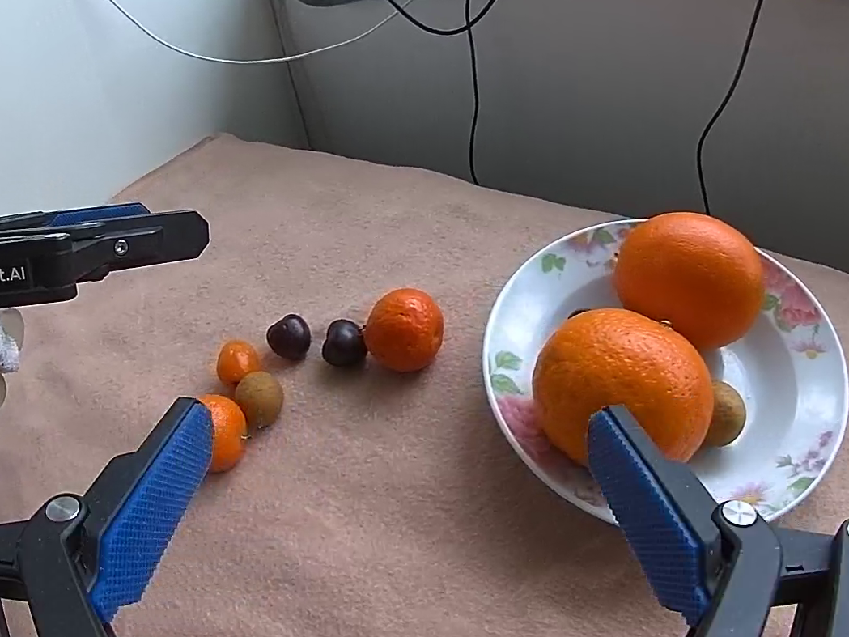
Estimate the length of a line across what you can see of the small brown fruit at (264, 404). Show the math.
Actual size ≈ 2.6 cm
Edge pixels: (247, 375), (274, 421)
Size in pixels = √((274 - 247)² + (421 - 375)²) = 53 px
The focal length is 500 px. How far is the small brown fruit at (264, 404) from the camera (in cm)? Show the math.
Depth = focal length · actual size / size in pixels = 500 · 2.6 / 53 = 24.5 cm
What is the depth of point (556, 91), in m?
0.42
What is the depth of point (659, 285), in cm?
19.8
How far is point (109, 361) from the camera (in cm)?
28.6
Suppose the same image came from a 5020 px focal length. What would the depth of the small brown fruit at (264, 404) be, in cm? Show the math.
Depth = focal length · actual size / size in pixels = 5020 · 2.6 / 53 = 246.3 cm
